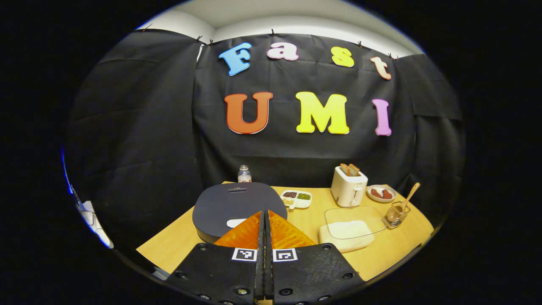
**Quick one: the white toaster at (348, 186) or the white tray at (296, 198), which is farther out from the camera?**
The white tray.

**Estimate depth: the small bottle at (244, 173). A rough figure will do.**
Approximately 56 cm.

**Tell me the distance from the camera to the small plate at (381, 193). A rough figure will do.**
Approximately 51 cm.

